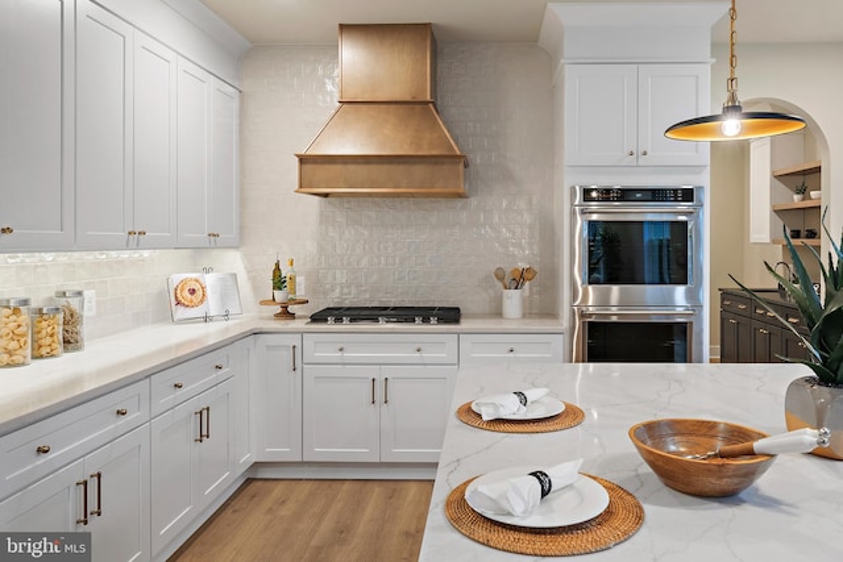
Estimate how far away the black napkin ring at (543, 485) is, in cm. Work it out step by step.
Edge pixels: (535, 470), (548, 495)
Physical span ≈ 4.8 cm
Span in the image = √((548 − 535)² + (495 − 470)²) = 28 px
Focal length ≈ 660 px
Distance = focal length × physical span / span in the image = 660 × 4.8 / 28 = 113.1 cm
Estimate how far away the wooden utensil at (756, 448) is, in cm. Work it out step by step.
Edge pixels: (686, 455), (830, 443)
Physical span ≈ 24.3 cm
Span in the image = √((830 − 686)² + (455 − 443)²) = 144 px
Distance = focal length × physical span / span in the image = 660 × 24.3 / 144 = 111.4 cm
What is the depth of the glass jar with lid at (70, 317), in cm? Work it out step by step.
Edge pixels: (69, 289), (69, 352)
Physical span ≈ 26.3 cm
Span in the image = 352 − 289 = 63 px
Distance = focal length × physical span / span in the image = 660 × 26.3 / 63 = 275.5 cm
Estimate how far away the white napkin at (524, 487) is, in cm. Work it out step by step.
Edge pixels: (466, 497), (580, 467)
Physical span ≈ 19.9 cm
Span in the image = √((580 − 466)² + (497 − 467)²) = 118 px
Distance = focal length × physical span / span in the image = 660 × 19.9 / 118 = 111.3 cm
